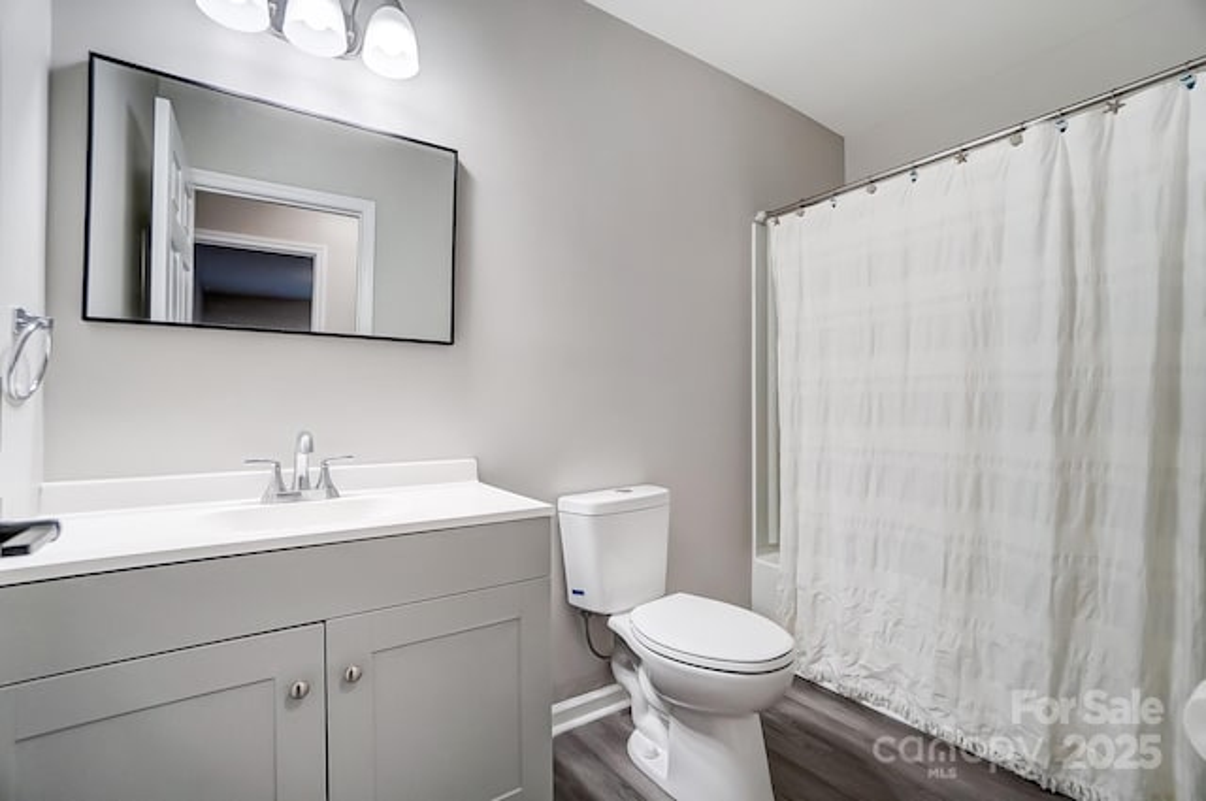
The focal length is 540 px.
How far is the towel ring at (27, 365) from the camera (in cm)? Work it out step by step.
Endpoints: (35, 314), (15, 404)
Actual size ≈ 16.4 cm
Apparent size = √((35 − 15)² + (404 − 314)²) = 92 px
Depth = focal length × actual size ÷ apparent size = 540 × 16.4 ÷ 92 = 96.3 cm
